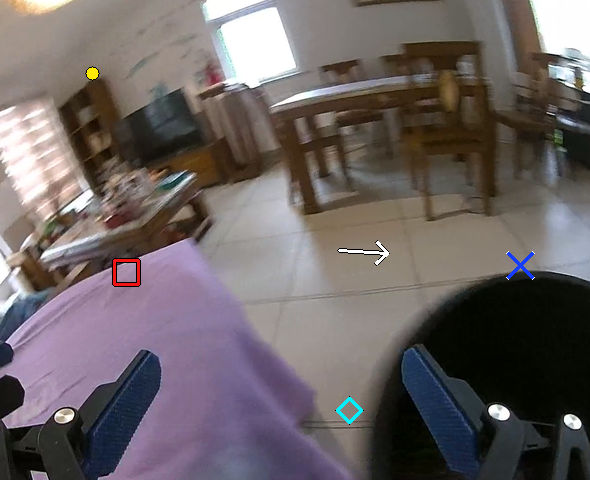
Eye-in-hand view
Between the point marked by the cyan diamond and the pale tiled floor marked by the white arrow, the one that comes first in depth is the point marked by the cyan diamond.
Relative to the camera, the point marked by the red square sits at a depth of 0.44 m.
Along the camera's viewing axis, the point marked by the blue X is 1.09 m out.
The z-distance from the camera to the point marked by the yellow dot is 3.01 m.
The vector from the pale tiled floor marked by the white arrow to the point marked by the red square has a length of 1.24 m.
